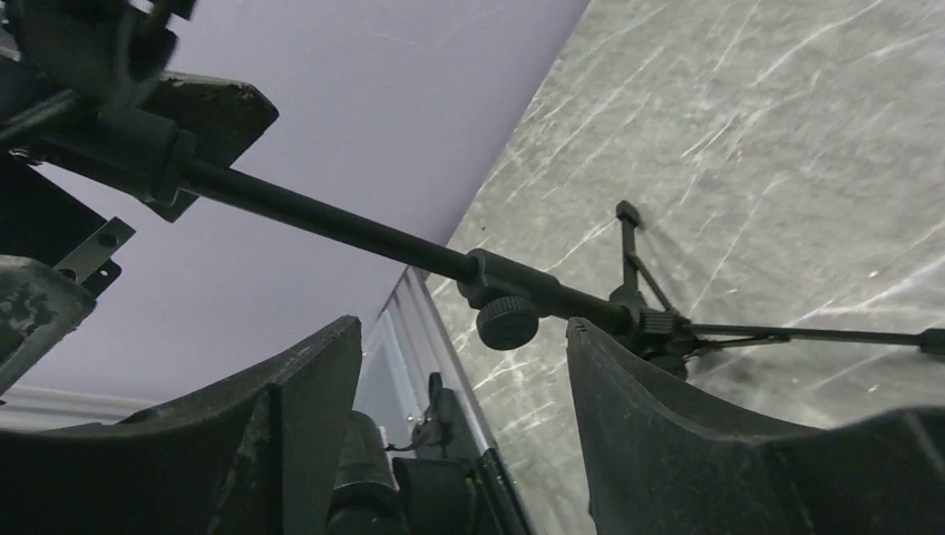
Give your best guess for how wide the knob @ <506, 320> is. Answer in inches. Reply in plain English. A grasp on the knob @ <506, 320> requires a jaw opening of about 0.9in.
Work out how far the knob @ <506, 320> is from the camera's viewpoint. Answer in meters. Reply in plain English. In camera coordinates, the knob @ <506, 320> has a depth of 0.171m.
